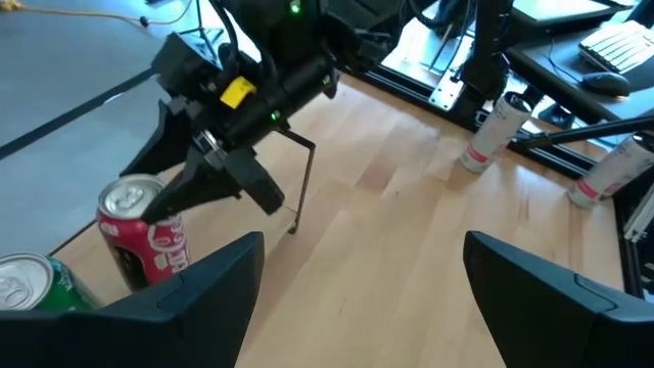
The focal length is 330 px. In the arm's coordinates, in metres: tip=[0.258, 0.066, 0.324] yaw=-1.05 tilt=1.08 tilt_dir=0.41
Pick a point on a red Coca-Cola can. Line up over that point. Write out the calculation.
Red Coca-Cola can: at (148, 248)
Spot straight below the gripper: below the picture
Gap right in the picture: about -0.134 m
Gap up in the picture: about 0.091 m
Picture right, in the arm's axes = (cos(yaw), sin(yaw)) = (cos(-1.05), sin(-1.05)) = (0.498, -0.867)
Picture up, in the arm's axes = (-sin(yaw), cos(yaw)) = (0.867, 0.498)
Move = gap right * picture right + gap up * picture up = -0.134 * (0.498, -0.867) + 0.091 * (0.867, 0.498) = (0.012, 0.161) m
Target = tip + move = (0.258, 0.066) + (0.012, 0.161) = (0.270, 0.227) m
Distance to move = sqrt(0.012^2 + 0.161^2) = 0.161 m
Lined up before moving (within 0.02 m)? 0.161 >= 0.02, so no
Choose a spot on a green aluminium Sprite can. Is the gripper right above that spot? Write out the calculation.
Green aluminium Sprite can: at (42, 286)
Spot straight below the gripper: below the picture
Gap right in the picture: about -0.188 m
Gap up in the picture: about 0.044 m
Picture right, in the arm's axes = (cos(yaw), sin(yaw)) = (cos(-1.05), sin(-1.05)) = (0.498, -0.867)
Picture up, in the arm's axes = (-sin(yaw), cos(yaw)) = (0.867, 0.498)
Move = gap right * picture right + gap up * picture up = -0.188 * (0.498, -0.867) + 0.044 * (0.867, 0.498) = (-0.055, 0.185) m
Target = tip + move = (0.258, 0.066) + (-0.055, 0.185) = (0.203, 0.251) m
Distance to move = sqrt((-0.055)^2 + 0.185^2) = 0.193 m
Lined up (within 0.02 m)? 0.193 >= 0.02, so no
